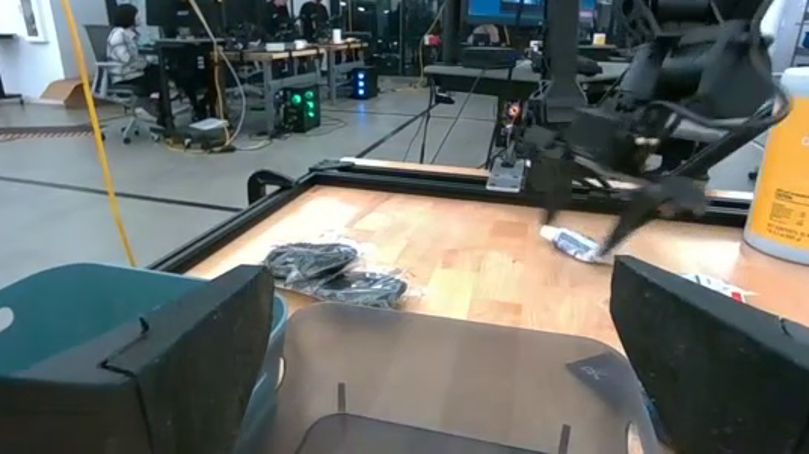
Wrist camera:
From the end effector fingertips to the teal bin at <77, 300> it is 0.36 metres.
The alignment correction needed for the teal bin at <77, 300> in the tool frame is 0.25 metres to the left and 0.15 metres down.
